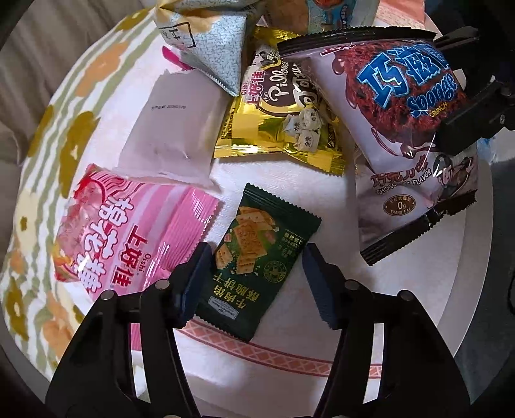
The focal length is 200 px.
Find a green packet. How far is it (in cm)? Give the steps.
Pixel: (257, 273)
Edge pixels: (216, 248), (285, 281)
Size in pixels = sqrt((285 - 216)**2 + (281 - 248)**2) = 76 px
True size ~ 4.8 cm
Depth = focal length * true size / size in pixels = 200 * 4.8 / 76 = 12.6 cm
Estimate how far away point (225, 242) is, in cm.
12.1
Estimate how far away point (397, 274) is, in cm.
11.5
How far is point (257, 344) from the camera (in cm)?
11.6
